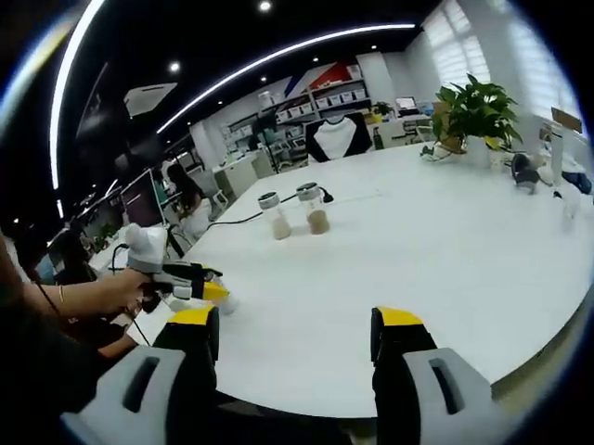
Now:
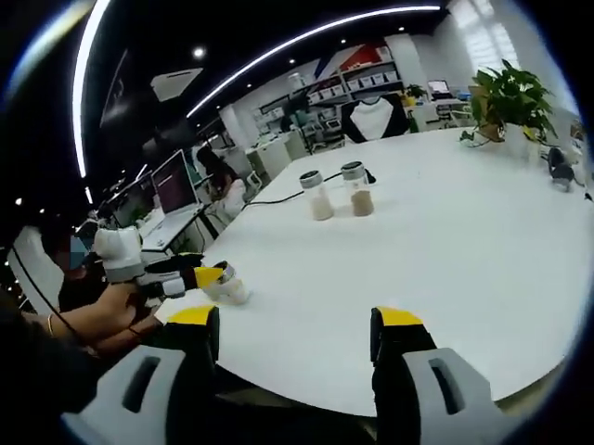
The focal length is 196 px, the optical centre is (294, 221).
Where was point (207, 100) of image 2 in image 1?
[178, 116]
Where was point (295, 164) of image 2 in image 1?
[259, 183]
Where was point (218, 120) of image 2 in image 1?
[188, 136]
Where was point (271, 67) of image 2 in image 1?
[243, 84]
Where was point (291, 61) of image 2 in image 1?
[263, 79]
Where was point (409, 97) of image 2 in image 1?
[376, 115]
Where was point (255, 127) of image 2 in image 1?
[224, 145]
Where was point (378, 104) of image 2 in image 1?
[341, 123]
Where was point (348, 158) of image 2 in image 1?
[309, 177]
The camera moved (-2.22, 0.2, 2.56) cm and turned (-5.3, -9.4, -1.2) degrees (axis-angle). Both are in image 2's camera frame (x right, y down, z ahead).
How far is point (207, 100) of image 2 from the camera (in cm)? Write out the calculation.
Same point in image 1: (178, 116)
Lens distortion: too large to triangulate
Depth by eye ~ 403.6 cm
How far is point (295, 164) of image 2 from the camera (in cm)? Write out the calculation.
Same point in image 1: (259, 183)
Lens distortion: small
Corrected for the turn = (259, 183) rotated by (5.3, 9.4, 1.2) degrees = (292, 164)
Parallax in x = 292 - 295 = -3 px, too small to triangulate
Depth by eye ~ 117.9 cm
